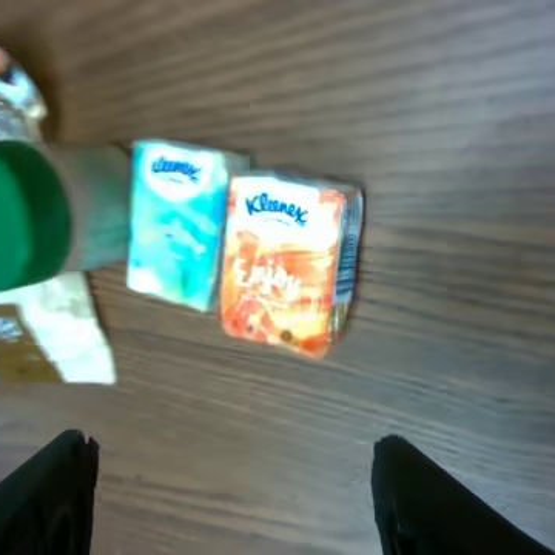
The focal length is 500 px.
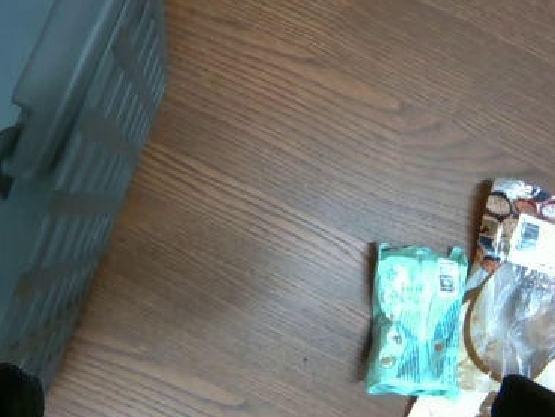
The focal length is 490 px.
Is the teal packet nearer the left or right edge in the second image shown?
right
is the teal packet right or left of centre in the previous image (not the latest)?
left
